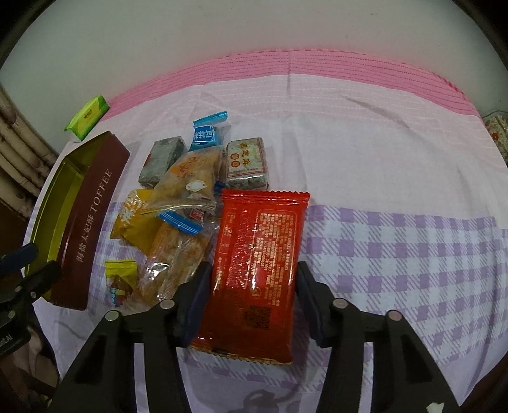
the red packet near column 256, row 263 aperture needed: 47mm
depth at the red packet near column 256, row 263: 109mm
